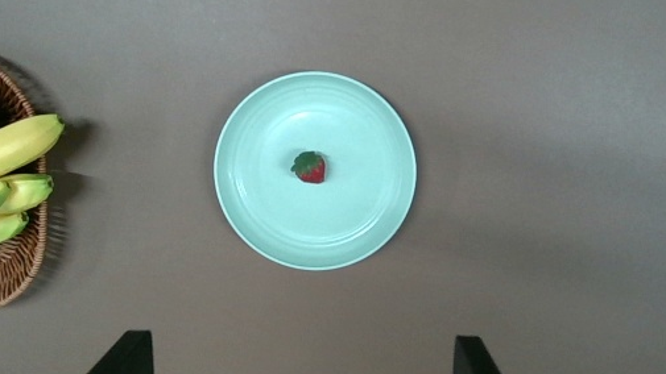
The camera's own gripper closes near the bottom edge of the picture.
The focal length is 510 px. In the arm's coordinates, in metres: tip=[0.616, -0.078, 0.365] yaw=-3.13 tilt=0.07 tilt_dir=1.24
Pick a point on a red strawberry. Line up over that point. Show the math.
Red strawberry: at (310, 166)
Spot straight below the gripper: (334, 179)
Gap right in the picture ≈ -0.023 m
Gap up in the picture ≈ 0.017 m
Picture right, in the arm's axes = (cos(yaw), sin(yaw)) = (cos(-3.13), sin(-3.13)) = (-1.000, -0.012)
Picture up, in the arm's axes = (-sin(yaw), cos(yaw)) = (0.012, -1.000)
Move = gap right × picture right + gap up × picture up = -0.023 × (-1.000, -0.012) + 0.017 × (0.012, -1.000) = (0.023, -0.017) m
Goal = tip + move = (0.616, -0.078) + (0.023, -0.017) = (0.639, -0.095) m
Distance to move = √(0.023² + (-0.017)²) = 0.029 m
Lined up already (within 0.02 m)? 0.029 ≥ 0.02, so no
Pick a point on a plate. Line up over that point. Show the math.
Plate: at (330, 224)
Spot straight below the gripper: (334, 179)
Gap right in the picture ≈ -0.006 m
Gap up in the picture ≈ -0.047 m
Picture right, in the arm's axes = (cos(yaw), sin(yaw)) = (cos(-3.13), sin(-3.13)) = (-1.000, -0.012)
Picture up, in the arm's axes = (-sin(yaw), cos(yaw)) = (0.012, -1.000)
Move = gap right × picture right + gap up × picture up = -0.006 × (-1.000, -0.012) + (-0.047) × (0.012, -1.000) = (0.005, 0.047) m
Goal = tip + move = (0.616, -0.078) + (0.005, 0.047) = (0.621, -0.031) m
Distance to move = √(0.005² + 0.047²) = 0.047 m
Lined up already (within 0.02 m)? 0.047 ≥ 0.02, so no
